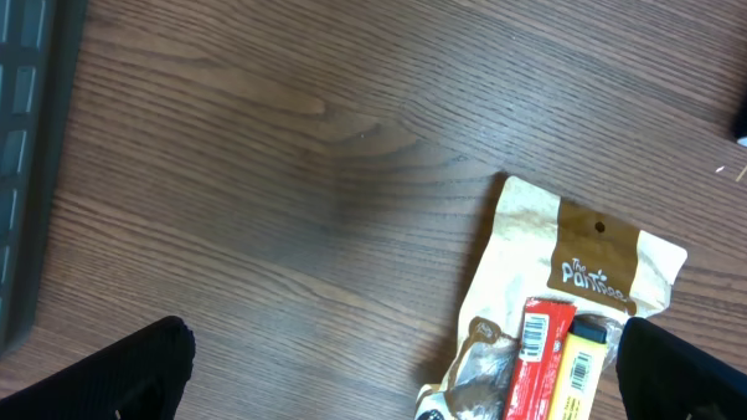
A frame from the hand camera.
Operator: The bag @ (559, 297), left or right of the fingertips, and how much?
(1) left by 105 mm (2) right by 105 mm
Robot: 2
Operator: How much further along its pointing direction must the tool tip go to reach the level of the bag @ (559, 297)?
(1) 90 mm (2) 134 mm (3) 198 mm (4) 294 mm
Robot: 2
